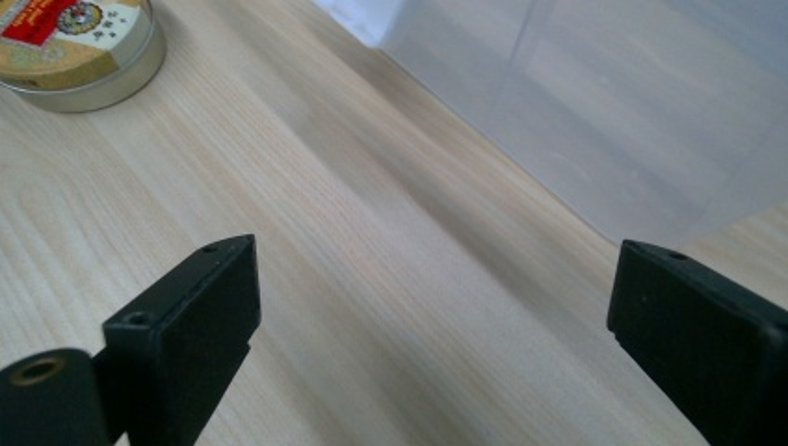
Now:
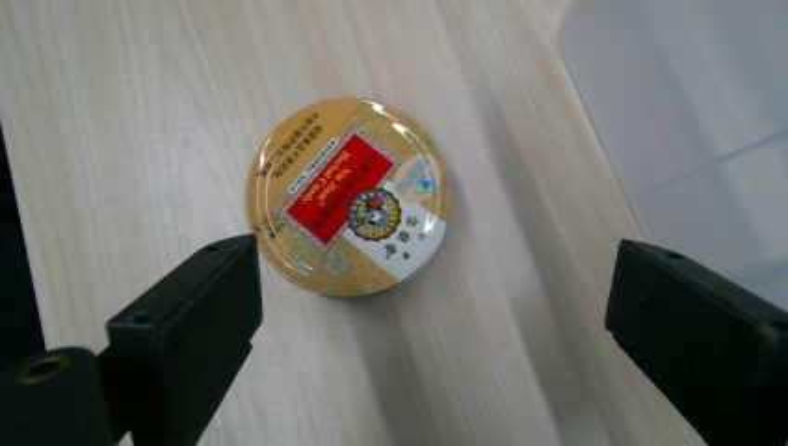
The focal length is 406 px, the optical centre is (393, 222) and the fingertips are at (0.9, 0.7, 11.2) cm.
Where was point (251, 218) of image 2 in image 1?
out of view
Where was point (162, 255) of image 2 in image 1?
out of view
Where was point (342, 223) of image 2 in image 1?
[52, 30]
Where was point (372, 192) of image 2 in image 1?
[74, 6]
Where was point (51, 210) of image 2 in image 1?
out of view
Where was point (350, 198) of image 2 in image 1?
[56, 14]
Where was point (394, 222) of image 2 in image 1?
[98, 18]
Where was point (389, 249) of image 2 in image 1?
[97, 34]
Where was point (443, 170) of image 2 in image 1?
out of view
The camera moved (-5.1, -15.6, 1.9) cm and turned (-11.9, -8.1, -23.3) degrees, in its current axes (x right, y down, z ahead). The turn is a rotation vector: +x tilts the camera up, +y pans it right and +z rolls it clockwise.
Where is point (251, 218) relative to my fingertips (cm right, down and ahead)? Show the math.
Match in image 1: out of view, so can't triangulate
Depth ≈ 13.5 cm
Right of the camera = (x - centre x) · depth / focal length = (251 - 393) · 13.5 / 406 = -4.7 cm
Down from the camera = (y - centre y) · depth / focal length = (218 - 222) · 13.5 / 406 = -0.1 cm
From the fingertips = (right, down, depth) - fingertips = (-4.7, -0.1, 13.5) - (0.9, 0.7, 11.2) = (-5.6, -0.8, 2.3) cm
Between the fingers? no
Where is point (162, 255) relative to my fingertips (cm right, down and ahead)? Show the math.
Match in image 1: out of view, so can't triangulate
Depth ≈ 15.5 cm
Right of the camera = (x - centre x) · depth / focal length = (162 - 393) · 15.5 / 406 = -8.8 cm
Down from the camera = (y - centre y) · depth / focal length = (255 - 222) · 15.5 / 406 = 1.3 cm
From the fingertips = (right, down, depth) - fingertips = (-8.8, 1.3, 15.5) - (0.9, 0.7, 11.2) = (-9.7, 0.6, 4.3) cm
Between the fingers? no
